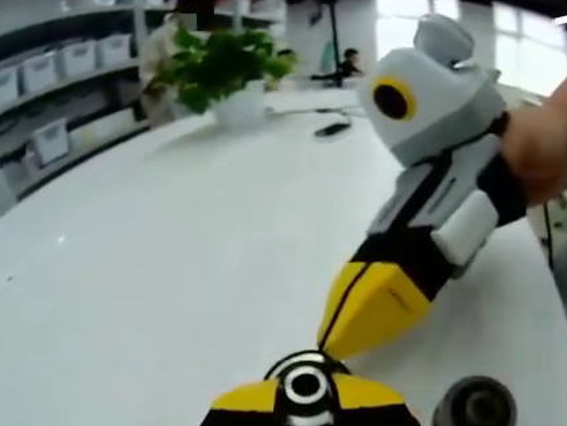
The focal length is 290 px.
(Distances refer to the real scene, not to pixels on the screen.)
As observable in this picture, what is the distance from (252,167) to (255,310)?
292mm

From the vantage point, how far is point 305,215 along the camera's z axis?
28.7 cm

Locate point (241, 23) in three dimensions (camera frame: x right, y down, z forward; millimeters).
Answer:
(-572, -2485, 3131)

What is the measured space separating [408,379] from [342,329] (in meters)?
0.057

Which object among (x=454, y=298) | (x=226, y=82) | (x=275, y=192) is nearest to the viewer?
(x=454, y=298)

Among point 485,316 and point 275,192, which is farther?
point 275,192

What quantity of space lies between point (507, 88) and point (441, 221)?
5.391 metres

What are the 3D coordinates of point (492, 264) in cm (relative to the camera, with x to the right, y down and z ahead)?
(16.9, 3.7, 18.6)

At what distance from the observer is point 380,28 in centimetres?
402.5

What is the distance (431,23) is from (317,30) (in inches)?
205.35

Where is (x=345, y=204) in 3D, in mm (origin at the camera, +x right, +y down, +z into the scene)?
(65, -10, 298)

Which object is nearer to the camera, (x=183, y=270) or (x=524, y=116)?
(x=524, y=116)

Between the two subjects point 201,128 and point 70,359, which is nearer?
point 70,359

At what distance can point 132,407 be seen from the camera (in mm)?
119

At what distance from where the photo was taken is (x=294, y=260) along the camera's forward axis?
223 mm

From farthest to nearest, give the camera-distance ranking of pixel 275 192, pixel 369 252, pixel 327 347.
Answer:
pixel 275 192 → pixel 369 252 → pixel 327 347

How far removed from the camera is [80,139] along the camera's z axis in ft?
6.048

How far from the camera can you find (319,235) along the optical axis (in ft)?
0.824

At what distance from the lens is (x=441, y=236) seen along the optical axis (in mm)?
100

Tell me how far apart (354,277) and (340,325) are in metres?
0.028

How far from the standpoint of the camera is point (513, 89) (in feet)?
11.020

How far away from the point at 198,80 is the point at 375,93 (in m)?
0.613

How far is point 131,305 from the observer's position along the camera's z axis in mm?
196
